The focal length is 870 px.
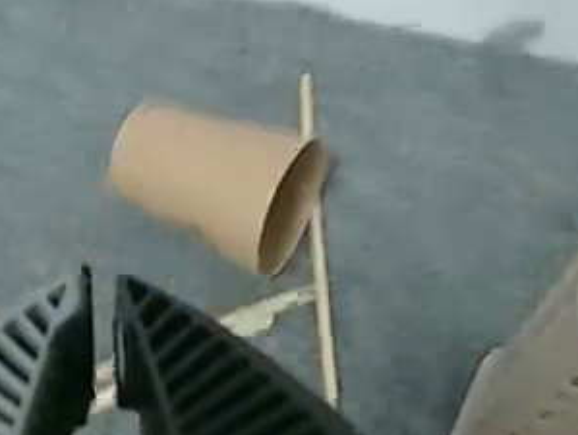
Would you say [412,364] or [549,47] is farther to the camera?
[549,47]

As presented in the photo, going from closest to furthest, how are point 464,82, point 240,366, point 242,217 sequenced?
point 240,366
point 242,217
point 464,82

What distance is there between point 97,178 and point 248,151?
0.09 meters

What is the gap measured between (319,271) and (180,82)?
0.434 ft

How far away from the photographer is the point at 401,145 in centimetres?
45.4

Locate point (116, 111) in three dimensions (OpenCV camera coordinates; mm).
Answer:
(-90, -56, 451)

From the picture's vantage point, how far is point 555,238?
17.09 inches

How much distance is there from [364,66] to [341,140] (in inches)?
2.05

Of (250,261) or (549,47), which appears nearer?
(250,261)

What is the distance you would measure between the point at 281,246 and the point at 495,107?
0.14 meters

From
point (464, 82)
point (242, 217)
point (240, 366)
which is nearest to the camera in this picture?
point (240, 366)

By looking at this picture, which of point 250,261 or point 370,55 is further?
point 370,55

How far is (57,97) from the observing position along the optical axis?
0.45 metres

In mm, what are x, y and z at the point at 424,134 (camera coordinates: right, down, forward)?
(69, -43, 458)

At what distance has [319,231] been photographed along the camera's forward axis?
42.4cm

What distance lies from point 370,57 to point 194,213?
5.86 inches

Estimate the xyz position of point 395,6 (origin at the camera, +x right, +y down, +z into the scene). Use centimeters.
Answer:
(6.6, -13.1, 55.0)

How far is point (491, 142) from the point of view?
459 millimetres

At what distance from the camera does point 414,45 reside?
0.49 m

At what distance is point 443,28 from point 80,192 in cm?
25.9

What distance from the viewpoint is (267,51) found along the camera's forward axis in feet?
1.57

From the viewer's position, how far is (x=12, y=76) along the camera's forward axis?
0.46 metres

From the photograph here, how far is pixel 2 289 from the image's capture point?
39.5cm
